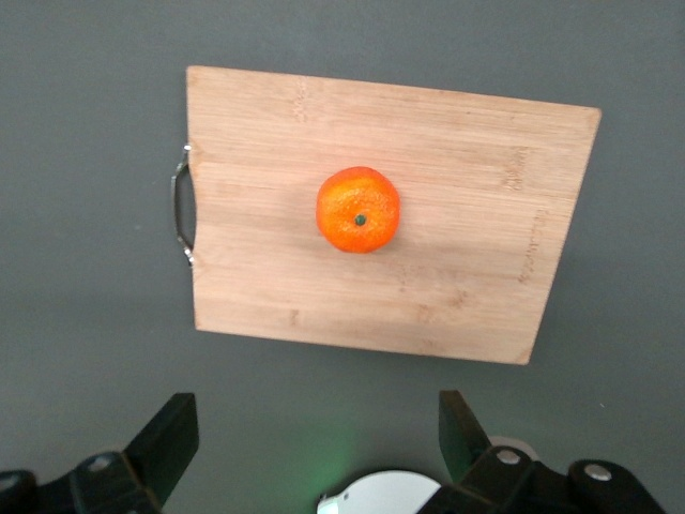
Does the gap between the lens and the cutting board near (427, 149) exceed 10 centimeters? yes
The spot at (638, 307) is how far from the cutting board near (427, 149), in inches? 10.2 inches
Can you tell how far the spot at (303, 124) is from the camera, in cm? 33.7 centimeters
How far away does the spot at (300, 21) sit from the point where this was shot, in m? 0.323 meters
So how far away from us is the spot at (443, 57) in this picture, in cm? 32.8 centimeters
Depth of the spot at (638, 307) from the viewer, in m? 0.393 meters
